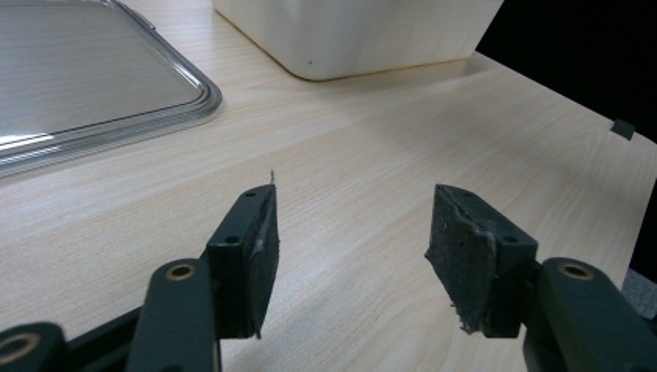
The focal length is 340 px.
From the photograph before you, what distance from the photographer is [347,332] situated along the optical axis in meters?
0.138

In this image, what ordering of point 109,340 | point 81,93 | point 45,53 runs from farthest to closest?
point 45,53 → point 81,93 → point 109,340

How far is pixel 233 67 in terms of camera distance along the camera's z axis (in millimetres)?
275

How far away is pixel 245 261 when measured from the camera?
0.233ft

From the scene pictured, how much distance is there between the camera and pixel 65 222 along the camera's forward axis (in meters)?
0.142

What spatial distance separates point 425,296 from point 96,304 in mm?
136

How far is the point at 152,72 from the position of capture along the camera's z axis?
23.9cm

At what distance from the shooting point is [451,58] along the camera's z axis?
0.398 meters

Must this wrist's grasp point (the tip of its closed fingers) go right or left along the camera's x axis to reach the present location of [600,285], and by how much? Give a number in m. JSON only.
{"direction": "right", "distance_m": 0.040}

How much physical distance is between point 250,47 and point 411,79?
0.164 metres

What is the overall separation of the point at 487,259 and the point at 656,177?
1.212 ft

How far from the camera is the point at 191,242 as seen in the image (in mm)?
150

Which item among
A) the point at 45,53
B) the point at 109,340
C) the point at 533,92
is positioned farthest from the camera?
the point at 533,92

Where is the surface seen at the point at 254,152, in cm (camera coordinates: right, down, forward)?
(-4.5, -2.0, 20.5)

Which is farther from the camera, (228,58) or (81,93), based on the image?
(228,58)

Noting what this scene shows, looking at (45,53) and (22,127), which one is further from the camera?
(45,53)

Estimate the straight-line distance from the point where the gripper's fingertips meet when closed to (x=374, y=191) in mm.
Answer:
94

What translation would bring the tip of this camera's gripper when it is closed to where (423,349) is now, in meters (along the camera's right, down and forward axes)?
(0.030, 0.061, 0.027)

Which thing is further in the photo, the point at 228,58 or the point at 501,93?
the point at 501,93

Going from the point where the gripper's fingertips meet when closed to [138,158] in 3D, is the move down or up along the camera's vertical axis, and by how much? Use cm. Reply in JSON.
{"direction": "up", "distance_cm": 2.2}

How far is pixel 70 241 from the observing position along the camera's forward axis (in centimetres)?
13.7

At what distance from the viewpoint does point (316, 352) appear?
12.9 centimetres

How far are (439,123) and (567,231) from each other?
127 mm

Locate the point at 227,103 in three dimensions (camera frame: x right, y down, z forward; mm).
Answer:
(-71, -58, 235)

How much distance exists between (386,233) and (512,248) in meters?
0.115

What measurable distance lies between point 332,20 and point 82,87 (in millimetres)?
173

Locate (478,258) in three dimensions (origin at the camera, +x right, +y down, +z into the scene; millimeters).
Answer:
(34, 17, 77)
